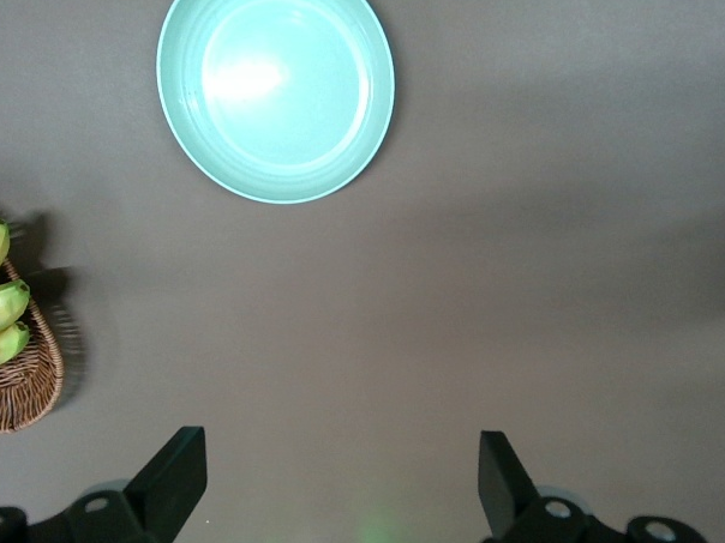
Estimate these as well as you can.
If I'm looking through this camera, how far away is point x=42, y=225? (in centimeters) Estimated at 46.4 cm.
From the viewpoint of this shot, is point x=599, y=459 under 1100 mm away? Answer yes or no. Yes.
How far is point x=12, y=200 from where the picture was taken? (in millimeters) The depth is 455 mm.
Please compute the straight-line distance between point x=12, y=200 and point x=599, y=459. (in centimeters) Around 72.2 cm.
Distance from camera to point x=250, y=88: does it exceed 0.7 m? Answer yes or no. No.
